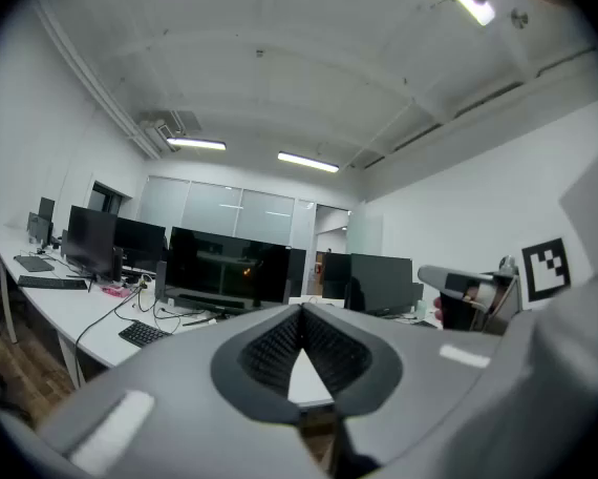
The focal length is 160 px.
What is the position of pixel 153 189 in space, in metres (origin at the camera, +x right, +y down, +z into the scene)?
(-3.116, -1.025, 2.554)

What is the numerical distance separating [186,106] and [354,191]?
3.97 m

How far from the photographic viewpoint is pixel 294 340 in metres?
0.10

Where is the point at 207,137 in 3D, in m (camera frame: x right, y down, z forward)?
(-2.030, -2.243, 2.780)

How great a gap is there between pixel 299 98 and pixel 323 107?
0.43 m

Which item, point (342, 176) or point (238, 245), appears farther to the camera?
point (342, 176)

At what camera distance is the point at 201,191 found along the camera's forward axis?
2833 mm

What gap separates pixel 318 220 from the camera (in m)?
3.65

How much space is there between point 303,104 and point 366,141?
1.41 metres

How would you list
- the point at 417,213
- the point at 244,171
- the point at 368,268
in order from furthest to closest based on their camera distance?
the point at 244,171 → the point at 417,213 → the point at 368,268

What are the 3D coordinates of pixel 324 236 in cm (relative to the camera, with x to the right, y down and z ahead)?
(61.9, -6.0, 377.6)

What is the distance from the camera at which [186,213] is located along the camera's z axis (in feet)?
8.99

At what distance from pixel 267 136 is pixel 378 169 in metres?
2.62

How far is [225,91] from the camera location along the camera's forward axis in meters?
1.80

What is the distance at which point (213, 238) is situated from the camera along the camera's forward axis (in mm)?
693

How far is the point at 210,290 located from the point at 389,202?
319.6 centimetres

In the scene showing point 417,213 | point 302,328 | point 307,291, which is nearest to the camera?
point 302,328

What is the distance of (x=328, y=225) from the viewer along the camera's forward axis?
12.224ft

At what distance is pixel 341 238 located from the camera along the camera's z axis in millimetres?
3880

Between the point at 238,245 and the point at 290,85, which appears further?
the point at 290,85

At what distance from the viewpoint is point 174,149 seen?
8.576 feet

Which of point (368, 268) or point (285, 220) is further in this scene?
point (285, 220)

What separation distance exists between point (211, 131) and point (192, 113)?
0.61 metres
